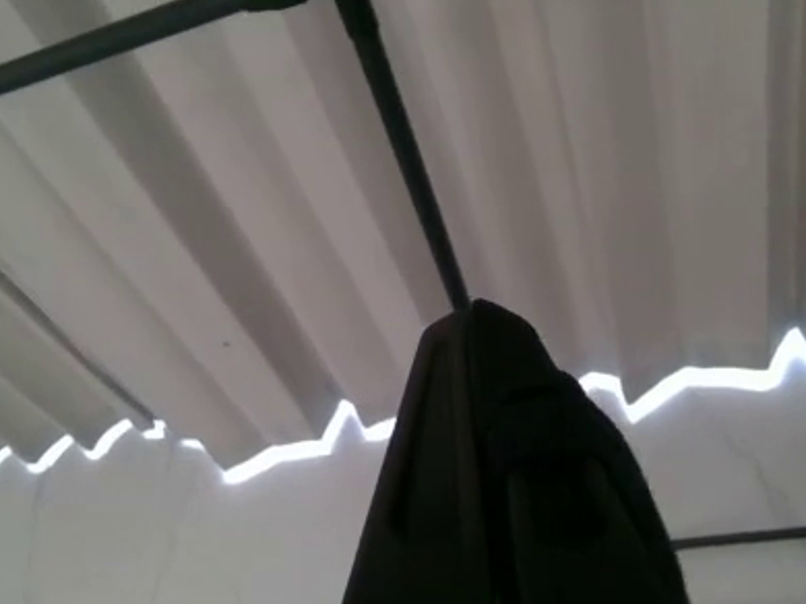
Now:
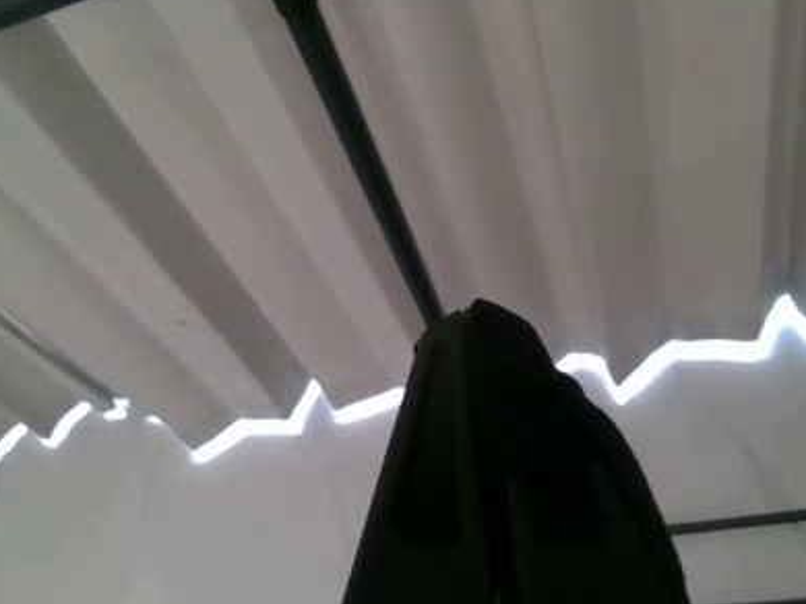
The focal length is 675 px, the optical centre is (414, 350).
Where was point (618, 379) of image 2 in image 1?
[631, 398]
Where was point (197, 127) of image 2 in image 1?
[255, 156]
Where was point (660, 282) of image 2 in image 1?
[672, 309]
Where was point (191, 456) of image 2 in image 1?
[224, 477]
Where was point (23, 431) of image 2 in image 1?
[69, 442]
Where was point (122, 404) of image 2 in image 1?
[160, 425]
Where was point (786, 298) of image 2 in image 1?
[795, 331]
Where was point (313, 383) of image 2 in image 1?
[343, 403]
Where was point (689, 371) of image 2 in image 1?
[702, 396]
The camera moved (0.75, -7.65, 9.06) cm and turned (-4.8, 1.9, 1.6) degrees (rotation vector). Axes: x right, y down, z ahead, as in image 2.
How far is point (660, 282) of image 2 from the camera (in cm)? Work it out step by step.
Same point in image 1: (672, 309)
Lens distortion: small
Corrected for the turn = (672, 309) rotated by (4.8, -1.9, -1.6) degrees = (647, 246)
Disparity in y = 246 - 282 = -36 px
Pixels from centre = 246 - 350 = -104 px
Depth = (focal length · move down - pixels from centre · move ahead) / disparity = (675 · (-7.65) - (-104) · 9.06) / (-36) = (-5163.75 - (-942.24)) / (-36) = -4221.51 / (-36) = 117.3 cm
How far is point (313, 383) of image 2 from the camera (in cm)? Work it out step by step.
Same point in image 1: (343, 403)
Lens distortion: small
Corrected for the turn = (343, 403) rotated by (4.8, -1.9, -1.6) degrees = (321, 349)
Disparity in y = 349 - 383 = -34 px
Pixels from centre = 349 - 350 = -1 px
Depth = (focal length · move down - pixels from centre · move ahead) / disparity = (675 · (-7.65) - (-1) · 9.06) / (-34) = (-5163.75 - (-9.06)) / (-34) = -5154.69 / (-34) = 151.6 cm
